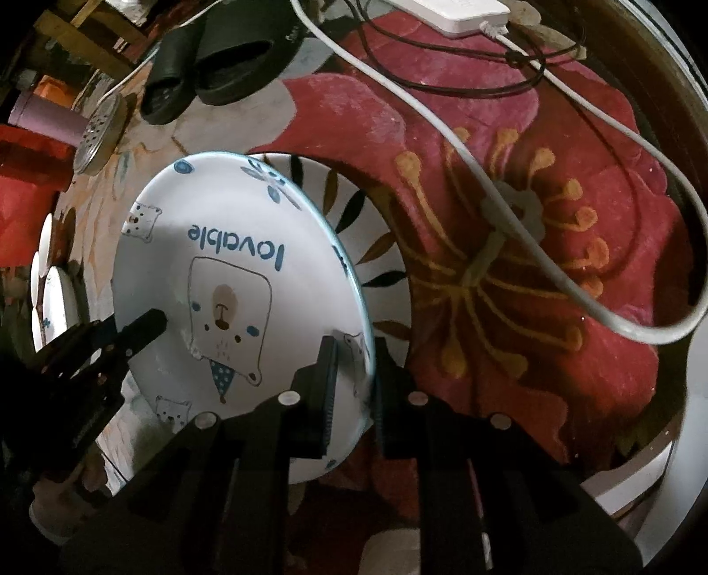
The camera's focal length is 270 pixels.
What's the depth to the spot at pixel (562, 320)?
(A) 28.8 cm (B) 13.4 cm
Answer: B
How far are the leaf-pattern plate seen at (376, 247) and the spot at pixel (562, 320) from each other?
(A) 6.1 cm (B) 13.1 cm (C) 60.5 cm (D) 28.1 cm
Answer: B
What's the as-the-crow-flies distance from the spot at pixel (506, 209) to the spot at pixel (542, 430)?
(A) 14.8 cm (B) 31.8 cm
Answer: A
More than 30 cm between the camera and the leaf-pattern plate seen at (376, 247)?
(A) Yes (B) No
Answer: B
For this image, determine the depth of the spot at pixel (444, 367).
(A) 50.3 cm (B) 15.0 cm (C) 27.5 cm
Answer: B
What depth would a depth sensor at the camera report for the spot at pixel (145, 378)?
(A) 8.1 cm (B) 14.2 cm
Answer: B
